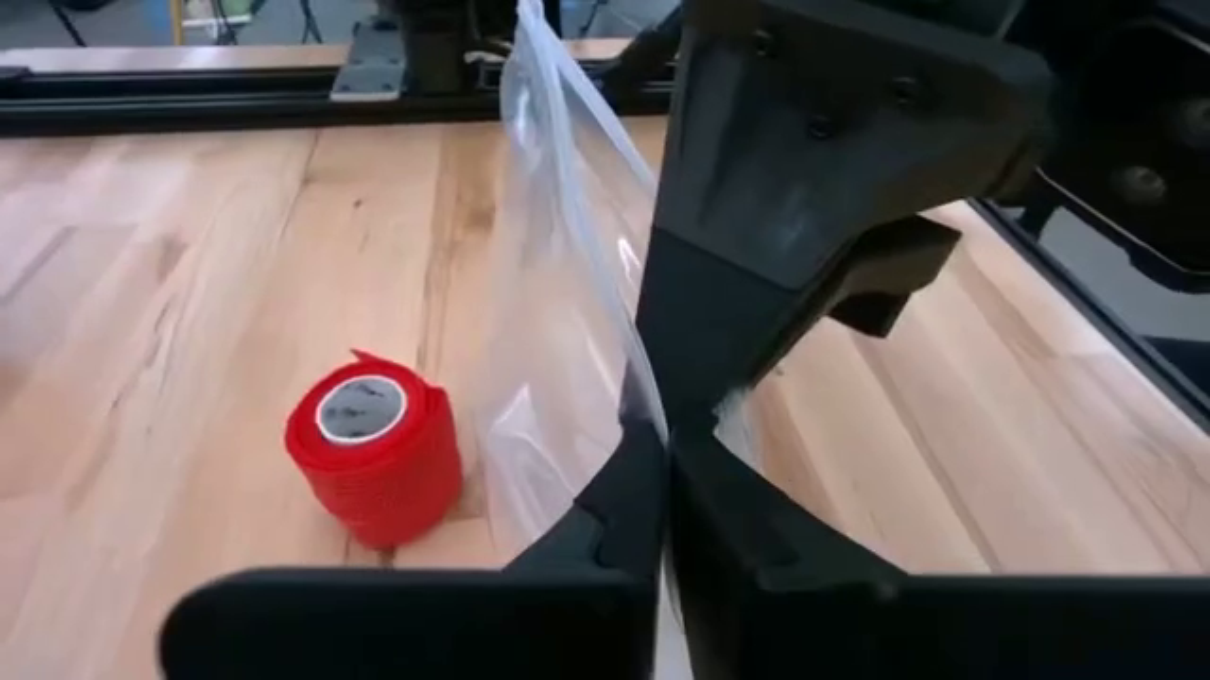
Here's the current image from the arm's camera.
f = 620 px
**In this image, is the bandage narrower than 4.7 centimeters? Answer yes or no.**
No

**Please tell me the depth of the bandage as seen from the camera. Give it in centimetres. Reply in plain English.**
About 20.5 centimeters.

